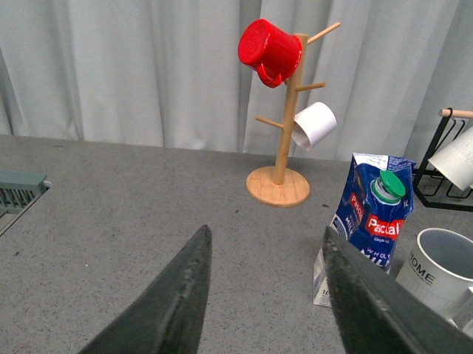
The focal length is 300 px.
Query: Along the approach direction, how far is the cup seen at column 270, row 51 past the fingertips?
Result: 36.1 cm
Query: Give the up/down error between the gripper's forward axis and the cup seen at column 270, row 51, measured in the wrist camera view.
Result: Up 2.0 cm
Query: Does the end effector need a leftward or rightward shift to align with the cup seen at column 270, row 51?
Result: Right
